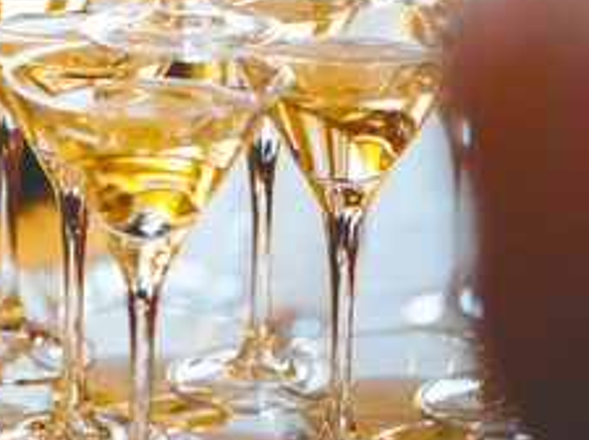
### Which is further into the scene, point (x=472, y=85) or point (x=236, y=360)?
point (x=236, y=360)

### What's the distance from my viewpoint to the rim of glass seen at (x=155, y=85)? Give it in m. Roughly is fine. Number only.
1.3

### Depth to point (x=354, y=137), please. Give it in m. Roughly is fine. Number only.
1.4

